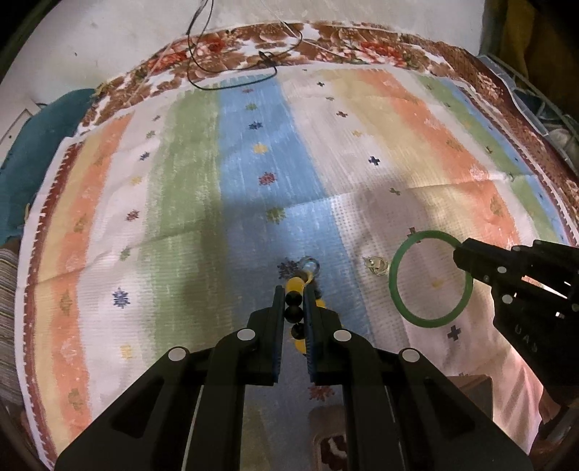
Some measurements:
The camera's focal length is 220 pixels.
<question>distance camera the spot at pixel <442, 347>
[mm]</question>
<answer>164</answer>
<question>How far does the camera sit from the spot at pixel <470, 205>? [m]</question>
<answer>0.238</answer>
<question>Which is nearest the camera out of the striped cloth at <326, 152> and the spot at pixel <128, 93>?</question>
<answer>striped cloth at <326, 152></answer>
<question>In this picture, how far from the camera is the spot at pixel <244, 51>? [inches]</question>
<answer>18.3</answer>
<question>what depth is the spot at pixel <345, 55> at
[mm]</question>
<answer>463</answer>
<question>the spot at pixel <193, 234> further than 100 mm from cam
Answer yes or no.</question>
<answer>Yes</answer>
